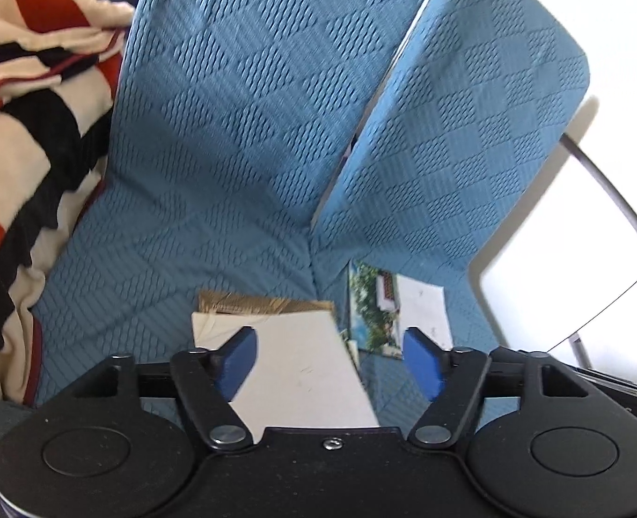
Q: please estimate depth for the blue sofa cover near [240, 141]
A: 49.8 cm
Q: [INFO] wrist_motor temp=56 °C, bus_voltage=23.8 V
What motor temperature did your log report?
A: 56 °C
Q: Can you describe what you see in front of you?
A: A blue quilted cover with a diamond pattern is spread over what looks like a seat, and a few pieces of card or paper lie on it near my gripper. One of them has a colourful picture with greenery. A striped fabric in black, cream and red is on the left, and there is a white surface on the right.
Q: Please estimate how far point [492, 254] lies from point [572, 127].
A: 36.7 cm
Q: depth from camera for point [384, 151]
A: 49.2 cm
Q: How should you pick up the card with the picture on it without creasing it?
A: Grip it lightly by one edge and lift it slowly, keeping it flat so it doesn't bend.
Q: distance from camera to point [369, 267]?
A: 60.8 cm
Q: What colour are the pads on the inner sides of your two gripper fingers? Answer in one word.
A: Blue
